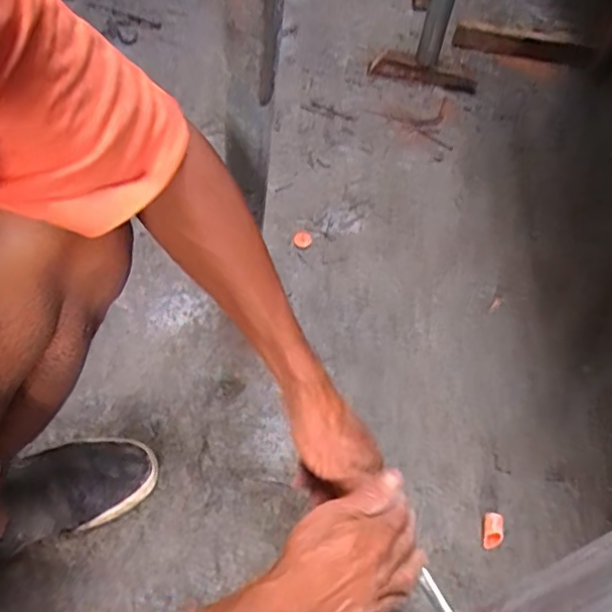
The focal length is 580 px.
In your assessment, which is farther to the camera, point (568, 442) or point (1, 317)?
point (568, 442)

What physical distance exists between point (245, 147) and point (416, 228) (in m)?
0.465

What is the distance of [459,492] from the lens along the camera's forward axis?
0.681 meters

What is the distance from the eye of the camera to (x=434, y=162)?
104.9 centimetres

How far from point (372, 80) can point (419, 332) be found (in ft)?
1.979

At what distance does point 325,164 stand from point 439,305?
1.111 ft

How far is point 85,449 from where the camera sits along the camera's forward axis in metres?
0.637

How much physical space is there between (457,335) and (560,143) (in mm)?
631

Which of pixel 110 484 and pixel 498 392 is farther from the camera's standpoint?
pixel 498 392

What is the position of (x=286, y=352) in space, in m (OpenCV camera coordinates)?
(-0.016, 0.039, 0.476)

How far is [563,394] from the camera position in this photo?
0.790 m

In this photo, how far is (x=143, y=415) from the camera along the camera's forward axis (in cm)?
71.2

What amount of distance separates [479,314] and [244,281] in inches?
19.46

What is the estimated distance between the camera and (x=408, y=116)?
1.118m

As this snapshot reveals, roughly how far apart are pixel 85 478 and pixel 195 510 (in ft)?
0.412

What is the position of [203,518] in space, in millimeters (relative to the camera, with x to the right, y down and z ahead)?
(-114, 237, 644)

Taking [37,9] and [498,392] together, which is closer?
[37,9]

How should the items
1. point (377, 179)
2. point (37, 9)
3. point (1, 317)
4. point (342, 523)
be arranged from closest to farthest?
point (37, 9), point (1, 317), point (342, 523), point (377, 179)

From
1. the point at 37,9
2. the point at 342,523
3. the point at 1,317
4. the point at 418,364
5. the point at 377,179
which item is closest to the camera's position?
the point at 37,9

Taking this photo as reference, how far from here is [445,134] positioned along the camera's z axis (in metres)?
1.104

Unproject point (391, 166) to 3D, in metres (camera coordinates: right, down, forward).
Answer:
(0.150, -0.246, 1.020)

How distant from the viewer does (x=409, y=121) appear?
110.4 cm

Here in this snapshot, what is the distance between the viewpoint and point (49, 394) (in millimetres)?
425
